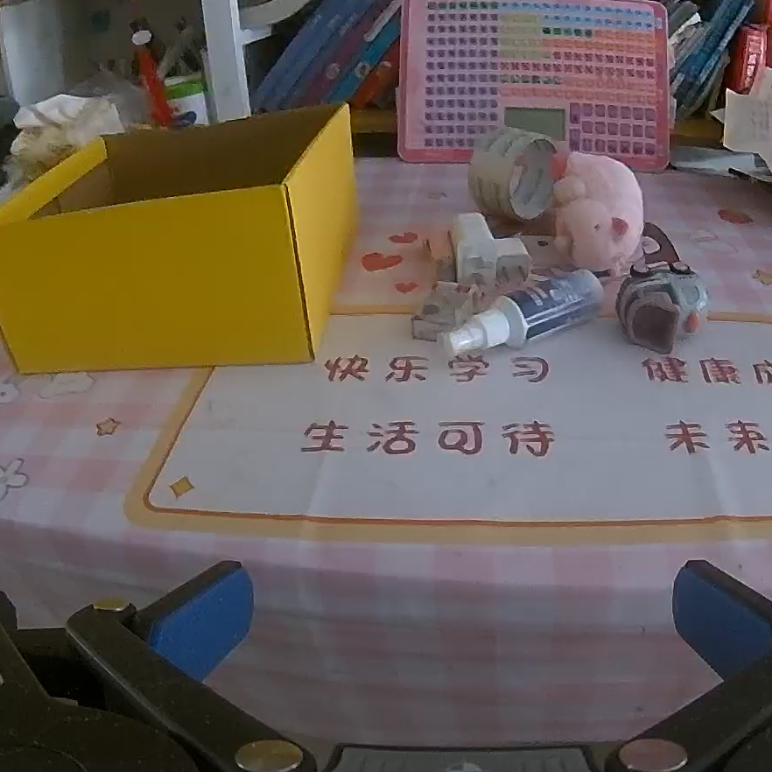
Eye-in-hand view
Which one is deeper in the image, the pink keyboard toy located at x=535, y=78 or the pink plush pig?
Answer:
the pink keyboard toy
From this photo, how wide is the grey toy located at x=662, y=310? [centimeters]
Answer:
5.6 cm
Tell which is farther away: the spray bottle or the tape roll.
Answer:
the tape roll
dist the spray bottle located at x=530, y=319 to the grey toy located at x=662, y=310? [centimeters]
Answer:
8.3 cm
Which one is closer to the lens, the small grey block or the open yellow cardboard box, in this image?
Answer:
the open yellow cardboard box
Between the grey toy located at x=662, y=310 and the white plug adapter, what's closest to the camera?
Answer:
the grey toy
